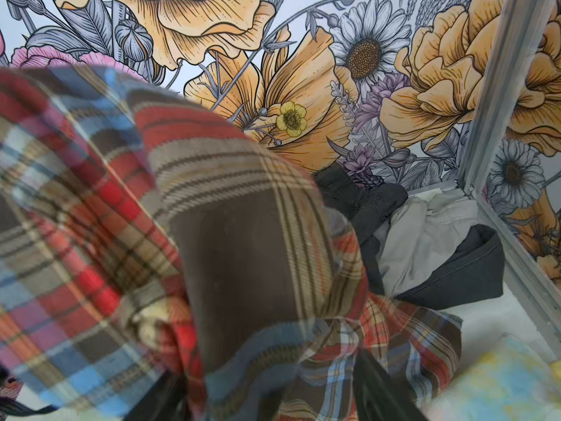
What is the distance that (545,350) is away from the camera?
338 mm

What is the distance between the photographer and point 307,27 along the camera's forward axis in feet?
1.217

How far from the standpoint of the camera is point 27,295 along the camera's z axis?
0.249ft

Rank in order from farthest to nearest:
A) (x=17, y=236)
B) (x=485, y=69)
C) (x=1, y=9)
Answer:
(x=485, y=69) > (x=1, y=9) > (x=17, y=236)

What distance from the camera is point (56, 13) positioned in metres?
0.344

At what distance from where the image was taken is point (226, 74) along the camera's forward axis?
0.407 m

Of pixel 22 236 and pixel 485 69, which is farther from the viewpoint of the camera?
pixel 485 69

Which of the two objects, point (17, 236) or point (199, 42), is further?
point (199, 42)

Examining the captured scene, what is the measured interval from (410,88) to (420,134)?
0.333 ft

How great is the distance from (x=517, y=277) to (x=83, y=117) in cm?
60.5

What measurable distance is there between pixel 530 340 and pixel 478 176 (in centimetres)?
31.5

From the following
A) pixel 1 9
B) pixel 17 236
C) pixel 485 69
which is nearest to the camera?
pixel 17 236

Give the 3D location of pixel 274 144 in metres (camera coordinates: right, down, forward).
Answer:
(-0.013, -0.122, 0.497)

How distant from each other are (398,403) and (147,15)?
0.474m

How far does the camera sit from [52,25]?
35.1 centimetres

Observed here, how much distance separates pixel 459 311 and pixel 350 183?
298 millimetres

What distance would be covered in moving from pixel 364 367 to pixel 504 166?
22.83 inches

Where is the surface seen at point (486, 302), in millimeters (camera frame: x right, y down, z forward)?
(335, 140, 395)

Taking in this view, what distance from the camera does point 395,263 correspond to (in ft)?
1.335

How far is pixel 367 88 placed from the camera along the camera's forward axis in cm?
43.5

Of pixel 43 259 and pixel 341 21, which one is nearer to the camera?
pixel 43 259

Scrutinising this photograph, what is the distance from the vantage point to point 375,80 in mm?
427

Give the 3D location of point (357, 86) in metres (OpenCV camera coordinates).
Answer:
(0.131, -0.198, 0.431)
